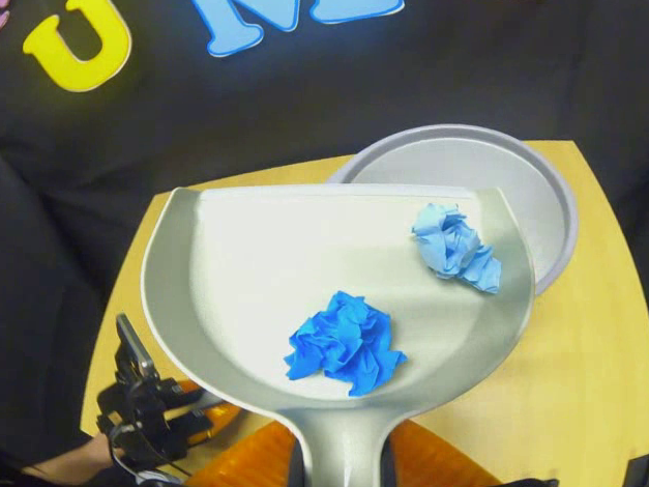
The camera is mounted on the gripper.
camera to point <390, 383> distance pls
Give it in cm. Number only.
14.8

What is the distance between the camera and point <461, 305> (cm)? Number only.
16.8

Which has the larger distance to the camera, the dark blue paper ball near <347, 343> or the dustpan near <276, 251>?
dustpan

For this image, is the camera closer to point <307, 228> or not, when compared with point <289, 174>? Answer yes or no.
Yes

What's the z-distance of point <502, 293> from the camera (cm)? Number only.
15.8

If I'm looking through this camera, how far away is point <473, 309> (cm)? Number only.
16.6

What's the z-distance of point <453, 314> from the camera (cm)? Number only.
16.6

